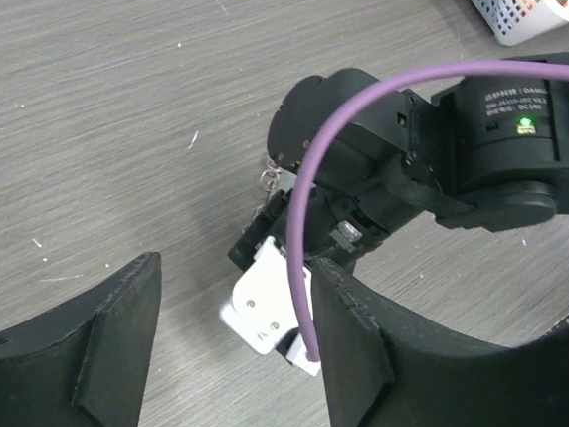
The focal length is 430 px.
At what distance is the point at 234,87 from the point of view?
495 mm

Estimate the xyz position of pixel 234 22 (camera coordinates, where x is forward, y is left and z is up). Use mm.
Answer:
(524, 63, 236)

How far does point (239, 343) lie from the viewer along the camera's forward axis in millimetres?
408

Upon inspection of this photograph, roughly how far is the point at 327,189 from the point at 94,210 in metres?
0.242

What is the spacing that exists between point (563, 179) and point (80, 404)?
0.743 ft

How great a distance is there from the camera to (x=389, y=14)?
2.008ft

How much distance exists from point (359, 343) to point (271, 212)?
0.263 meters

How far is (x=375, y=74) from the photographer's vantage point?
1.865ft

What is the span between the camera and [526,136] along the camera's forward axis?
216 millimetres

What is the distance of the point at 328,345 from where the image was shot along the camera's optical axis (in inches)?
4.62

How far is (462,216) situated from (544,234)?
0.405 meters

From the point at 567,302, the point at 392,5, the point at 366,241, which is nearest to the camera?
the point at 366,241

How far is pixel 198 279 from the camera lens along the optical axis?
0.414m

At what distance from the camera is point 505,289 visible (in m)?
0.528

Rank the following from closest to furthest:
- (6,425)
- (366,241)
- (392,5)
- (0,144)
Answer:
(6,425)
(366,241)
(0,144)
(392,5)

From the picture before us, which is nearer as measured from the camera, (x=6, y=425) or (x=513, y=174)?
(x=6, y=425)

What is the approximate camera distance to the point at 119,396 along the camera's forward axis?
0.094m

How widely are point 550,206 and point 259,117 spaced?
1.094 ft

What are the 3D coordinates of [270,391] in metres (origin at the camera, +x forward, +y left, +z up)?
(0.404, 0.014, -0.167)

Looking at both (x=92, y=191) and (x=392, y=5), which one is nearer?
(x=92, y=191)

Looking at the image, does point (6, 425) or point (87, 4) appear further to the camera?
point (87, 4)

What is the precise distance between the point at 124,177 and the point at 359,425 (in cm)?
38.5

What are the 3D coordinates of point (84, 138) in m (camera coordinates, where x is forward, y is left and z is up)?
(0.419, 0.205, 0.076)
